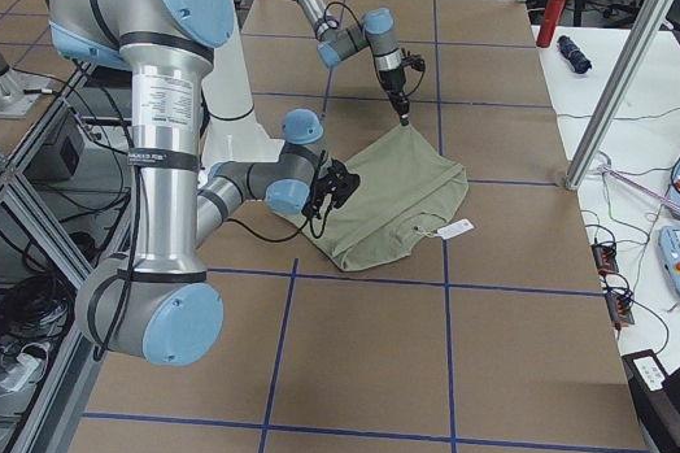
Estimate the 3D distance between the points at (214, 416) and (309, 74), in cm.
131.9
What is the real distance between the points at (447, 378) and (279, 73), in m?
1.332
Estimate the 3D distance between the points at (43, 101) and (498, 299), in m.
1.712
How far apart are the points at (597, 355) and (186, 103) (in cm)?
100.6
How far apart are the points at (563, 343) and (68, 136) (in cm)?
255.6
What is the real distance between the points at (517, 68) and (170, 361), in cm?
174.4
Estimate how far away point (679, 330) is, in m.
1.276
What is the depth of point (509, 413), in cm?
103.7
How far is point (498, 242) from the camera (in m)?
1.319
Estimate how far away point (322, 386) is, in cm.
107.2
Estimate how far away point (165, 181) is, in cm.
61.7
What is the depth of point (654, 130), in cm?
177.5
